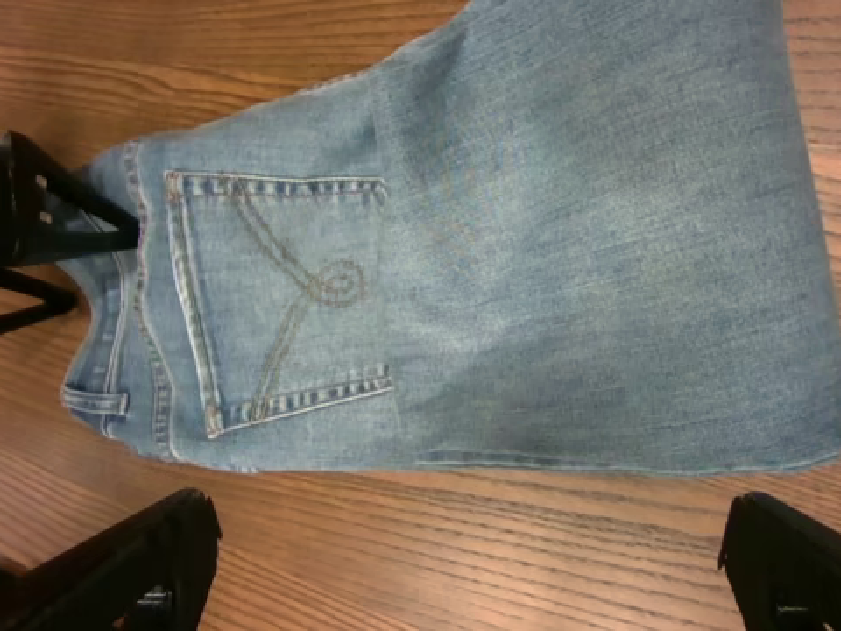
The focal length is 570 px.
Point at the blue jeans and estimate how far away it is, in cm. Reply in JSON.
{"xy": [477, 265], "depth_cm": 28.0}
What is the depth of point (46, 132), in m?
0.38
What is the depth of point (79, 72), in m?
0.37
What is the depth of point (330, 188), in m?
0.30
